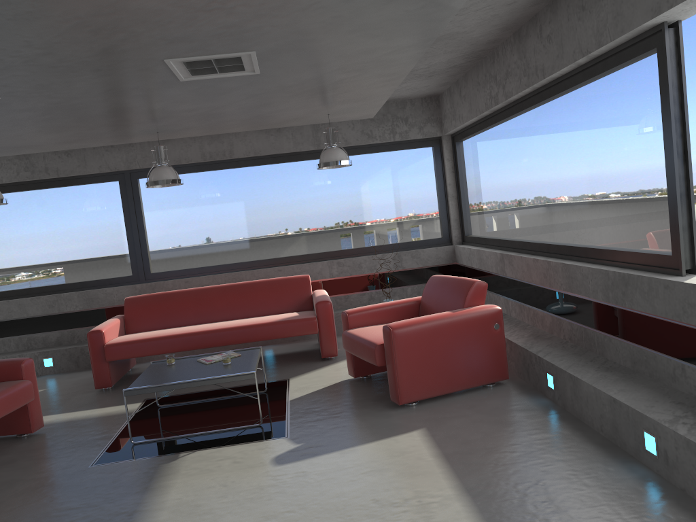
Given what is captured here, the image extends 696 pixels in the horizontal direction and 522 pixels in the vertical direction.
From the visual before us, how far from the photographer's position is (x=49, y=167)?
7707 mm

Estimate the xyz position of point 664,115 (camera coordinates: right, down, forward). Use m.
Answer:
(1.90, -0.88, 3.63)

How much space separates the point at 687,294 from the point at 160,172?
4.87m

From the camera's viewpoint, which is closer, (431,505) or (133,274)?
(431,505)

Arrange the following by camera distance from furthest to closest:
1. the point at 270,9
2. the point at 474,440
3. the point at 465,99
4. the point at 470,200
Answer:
the point at 470,200, the point at 465,99, the point at 474,440, the point at 270,9

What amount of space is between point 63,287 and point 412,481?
6.12 meters

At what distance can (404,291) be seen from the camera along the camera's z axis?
27.1ft

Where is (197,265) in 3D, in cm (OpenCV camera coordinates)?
(-203, 6, 811)

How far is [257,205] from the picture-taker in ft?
26.7

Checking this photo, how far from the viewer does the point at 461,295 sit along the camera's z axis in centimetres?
515

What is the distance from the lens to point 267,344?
7.80 metres

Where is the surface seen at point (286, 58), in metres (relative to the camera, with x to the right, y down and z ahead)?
(-0.41, -1.35, 4.00)

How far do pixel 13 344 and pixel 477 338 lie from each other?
6.14 m

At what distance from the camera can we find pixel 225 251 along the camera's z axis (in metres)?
8.13

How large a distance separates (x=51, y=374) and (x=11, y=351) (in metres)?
0.73

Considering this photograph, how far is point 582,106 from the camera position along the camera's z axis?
15.4ft

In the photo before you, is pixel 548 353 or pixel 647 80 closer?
pixel 647 80

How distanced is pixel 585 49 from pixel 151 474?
4136 millimetres

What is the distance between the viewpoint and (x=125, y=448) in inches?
180

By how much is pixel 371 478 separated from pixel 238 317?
3.92 metres

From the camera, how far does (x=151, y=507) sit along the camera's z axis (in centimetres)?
353

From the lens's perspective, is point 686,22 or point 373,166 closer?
point 373,166

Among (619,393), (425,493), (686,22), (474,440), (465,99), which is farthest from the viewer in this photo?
(686,22)
